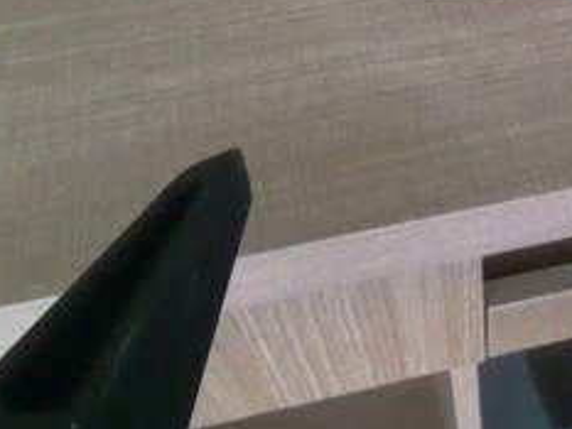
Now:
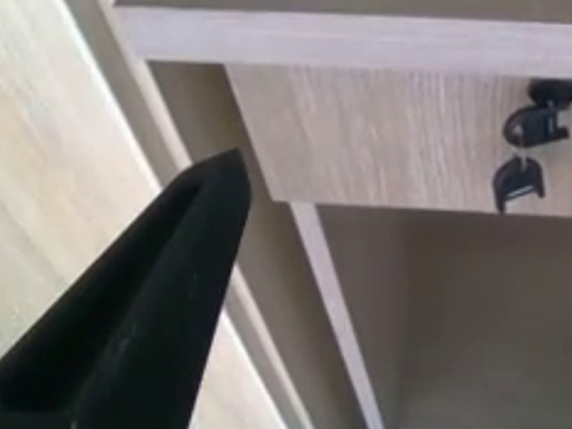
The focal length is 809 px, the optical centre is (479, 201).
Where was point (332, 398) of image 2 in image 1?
out of view
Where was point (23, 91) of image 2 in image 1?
out of view
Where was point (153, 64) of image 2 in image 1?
out of view
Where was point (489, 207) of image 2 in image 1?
out of view
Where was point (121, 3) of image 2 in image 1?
out of view
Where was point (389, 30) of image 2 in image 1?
out of view
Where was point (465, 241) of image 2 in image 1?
hidden
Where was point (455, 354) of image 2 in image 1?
out of view
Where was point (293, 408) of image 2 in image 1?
out of view
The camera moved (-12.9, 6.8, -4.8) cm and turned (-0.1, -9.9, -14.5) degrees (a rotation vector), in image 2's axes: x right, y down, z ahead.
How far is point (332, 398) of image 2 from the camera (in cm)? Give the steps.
Same point in image 1: out of view, so can't triangulate
Estimated depth ~ 72.7 cm
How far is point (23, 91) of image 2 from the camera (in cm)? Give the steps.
Same point in image 1: out of view, so can't triangulate
Estimated depth ~ 33.7 cm
